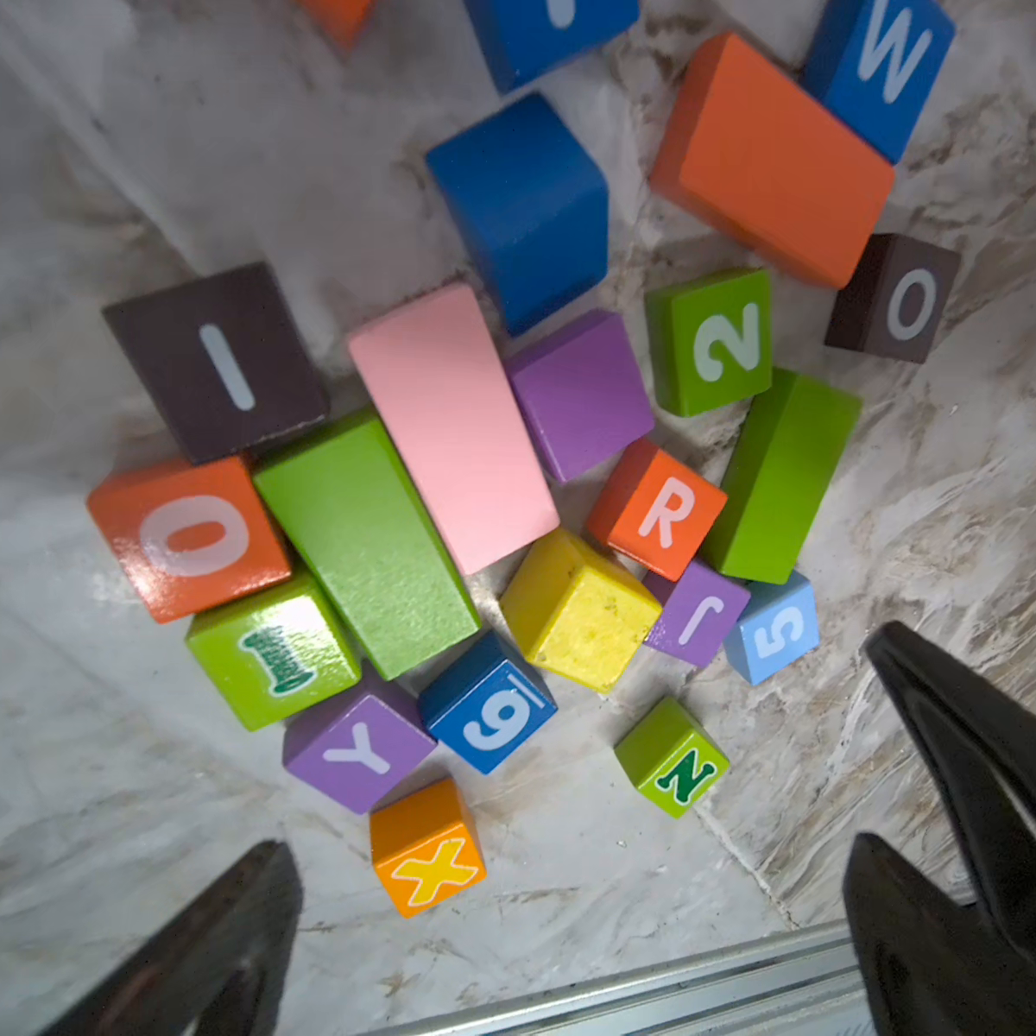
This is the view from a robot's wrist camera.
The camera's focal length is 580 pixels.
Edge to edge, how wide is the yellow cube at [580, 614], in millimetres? Best guess: 39 mm.
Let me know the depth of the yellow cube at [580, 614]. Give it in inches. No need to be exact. Its depth is about 6 in.
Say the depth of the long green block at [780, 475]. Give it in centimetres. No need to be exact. I'd estimate 18 cm.
